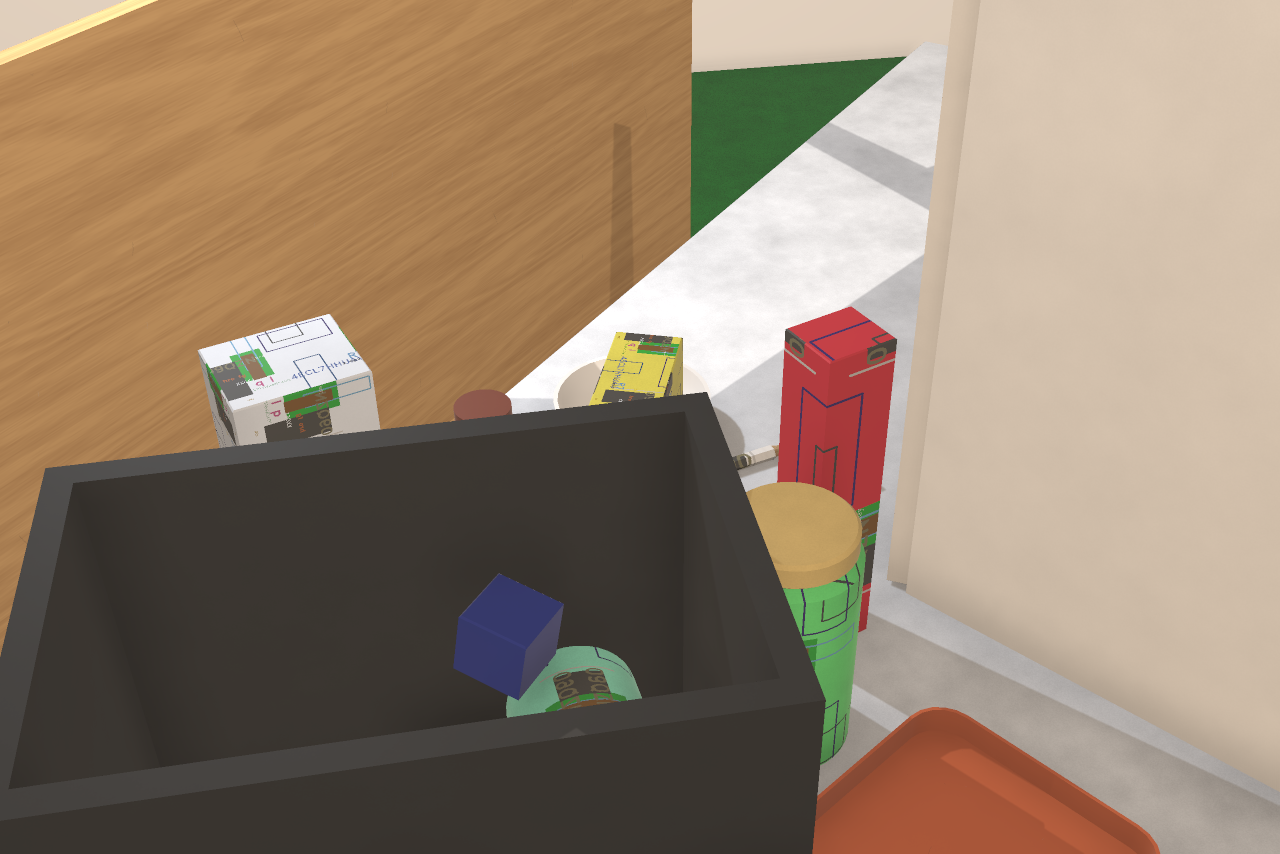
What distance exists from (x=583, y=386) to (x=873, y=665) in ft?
1.030

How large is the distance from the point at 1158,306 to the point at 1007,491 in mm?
154

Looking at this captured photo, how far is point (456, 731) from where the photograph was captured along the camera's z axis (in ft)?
1.712

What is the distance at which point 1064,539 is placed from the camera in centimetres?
79.4

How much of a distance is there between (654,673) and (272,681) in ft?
0.643

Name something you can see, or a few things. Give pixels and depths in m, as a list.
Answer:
- cube [507, 636]: 0.656 m

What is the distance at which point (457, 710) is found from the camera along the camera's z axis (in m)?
0.765

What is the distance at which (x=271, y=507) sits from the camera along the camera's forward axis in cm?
66.8

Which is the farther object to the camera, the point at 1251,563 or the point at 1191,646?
the point at 1191,646

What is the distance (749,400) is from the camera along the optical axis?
42.01 inches

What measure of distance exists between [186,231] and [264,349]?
0.482m

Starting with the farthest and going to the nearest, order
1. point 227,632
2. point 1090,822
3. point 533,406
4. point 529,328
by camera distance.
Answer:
point 529,328 → point 533,406 → point 1090,822 → point 227,632

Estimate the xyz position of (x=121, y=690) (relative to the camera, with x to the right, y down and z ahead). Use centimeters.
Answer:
(-24.2, 12.3, 68.5)

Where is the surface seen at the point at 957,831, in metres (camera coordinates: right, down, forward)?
(0.162, 0.207, 0.750)

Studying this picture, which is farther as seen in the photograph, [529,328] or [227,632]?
[529,328]

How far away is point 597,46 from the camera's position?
1.613 metres

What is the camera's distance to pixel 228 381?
28.10 inches

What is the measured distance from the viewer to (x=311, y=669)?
730 mm
